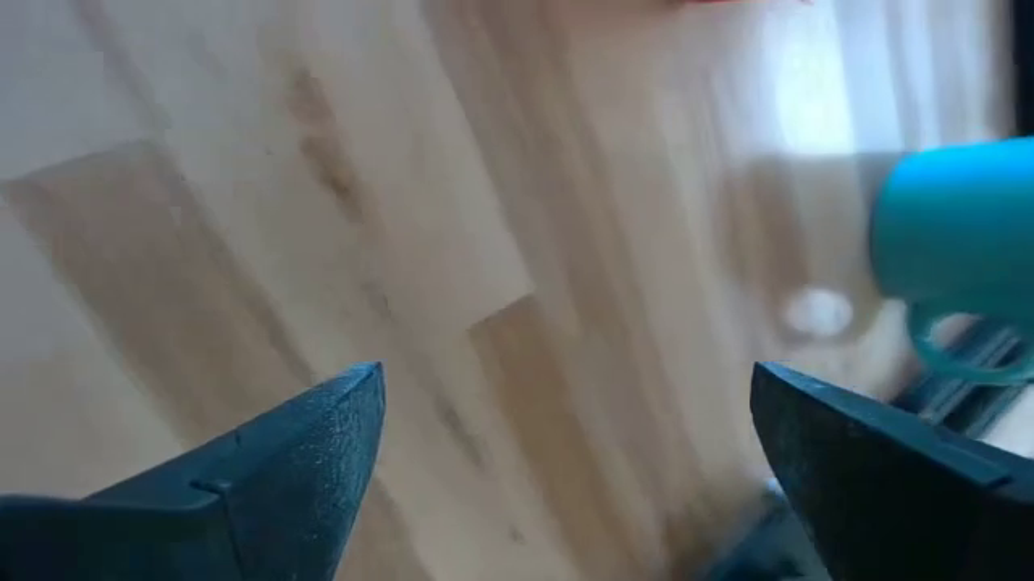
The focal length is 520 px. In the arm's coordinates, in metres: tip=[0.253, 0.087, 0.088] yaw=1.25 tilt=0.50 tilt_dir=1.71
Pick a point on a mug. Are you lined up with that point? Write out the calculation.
Mug: at (954, 218)
Where the gripper would land: (438, 307)
Offset right in the image ≈ 0.274 m
Offset up in the image ≈ 0.034 m
Image right, in the arm's axes = (cos(yaw), sin(yaw)) = (cos(1.25), sin(1.25)) = (0.315, 0.949)
Image up, in the arm's axes = (-sin(yaw), cos(yaw)) = (-0.949, 0.315)
Move = offset right × image right + offset up × image up = 0.274 × (0.315, 0.949) + 0.034 × (-0.949, 0.315) = (0.054, 0.271) m
New position = tip + move = (0.253, 0.087) + (0.054, 0.271) = (0.307, 0.358) m
Length of the move = √(0.054² + 0.271²) = 0.276 m
Lined up (within 0.02 m)? 0.276 ≥ 0.02, so no
